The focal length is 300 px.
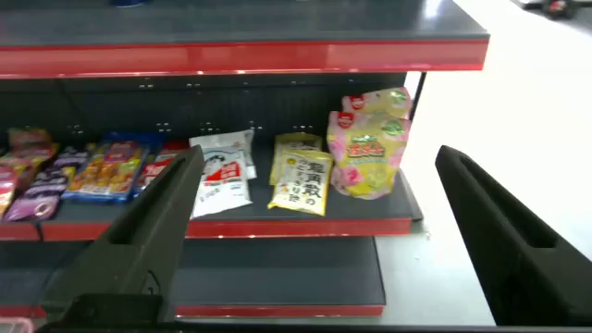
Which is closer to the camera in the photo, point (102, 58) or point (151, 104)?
point (102, 58)

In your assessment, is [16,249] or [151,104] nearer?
[151,104]

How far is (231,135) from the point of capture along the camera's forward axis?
0.807 meters

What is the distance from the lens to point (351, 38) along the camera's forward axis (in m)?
0.398

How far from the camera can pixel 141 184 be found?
771 millimetres

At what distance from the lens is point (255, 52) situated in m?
0.401

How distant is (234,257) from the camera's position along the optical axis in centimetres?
108.7

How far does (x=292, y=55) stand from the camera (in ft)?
1.325

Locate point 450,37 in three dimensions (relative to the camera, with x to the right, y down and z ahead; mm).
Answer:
(202, -169, 398)

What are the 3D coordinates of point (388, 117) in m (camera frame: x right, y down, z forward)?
(0.199, -0.104, 0.660)

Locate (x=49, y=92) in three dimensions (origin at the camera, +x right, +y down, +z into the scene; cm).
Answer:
(-65.3, -19.6, 79.8)

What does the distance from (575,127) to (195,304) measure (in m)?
2.118

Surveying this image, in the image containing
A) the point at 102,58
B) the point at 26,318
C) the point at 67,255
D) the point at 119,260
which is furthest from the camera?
the point at 67,255

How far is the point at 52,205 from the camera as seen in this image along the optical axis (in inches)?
28.59

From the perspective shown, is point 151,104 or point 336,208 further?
point 151,104

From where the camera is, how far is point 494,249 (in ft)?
0.290

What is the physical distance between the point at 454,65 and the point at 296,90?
455 mm

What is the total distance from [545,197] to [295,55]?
1560 mm

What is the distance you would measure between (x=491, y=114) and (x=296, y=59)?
5.767 feet

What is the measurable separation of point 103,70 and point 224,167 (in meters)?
0.380

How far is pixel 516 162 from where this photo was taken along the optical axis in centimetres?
153.4

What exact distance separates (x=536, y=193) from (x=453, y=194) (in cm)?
168.9

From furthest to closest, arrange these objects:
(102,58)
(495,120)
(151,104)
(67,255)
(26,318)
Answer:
(495,120) > (67,255) > (26,318) > (151,104) > (102,58)
